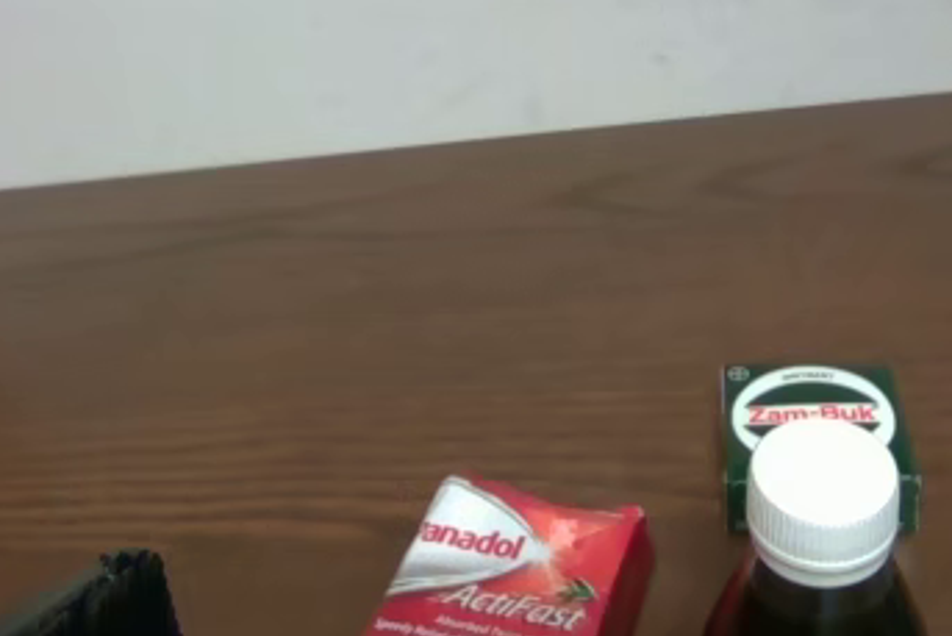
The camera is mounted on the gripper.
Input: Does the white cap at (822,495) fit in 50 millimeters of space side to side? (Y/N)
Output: Y
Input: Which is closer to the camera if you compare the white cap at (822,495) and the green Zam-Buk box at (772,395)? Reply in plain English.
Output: Checking the white cap at (822,495) against the green Zam-Buk box at (772,395), the one with less depth is the white cap.
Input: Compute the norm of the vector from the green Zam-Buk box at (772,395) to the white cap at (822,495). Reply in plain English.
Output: Going straight from the green Zam-Buk box at (772,395) to the white cap at (822,495) covers 153 millimeters.
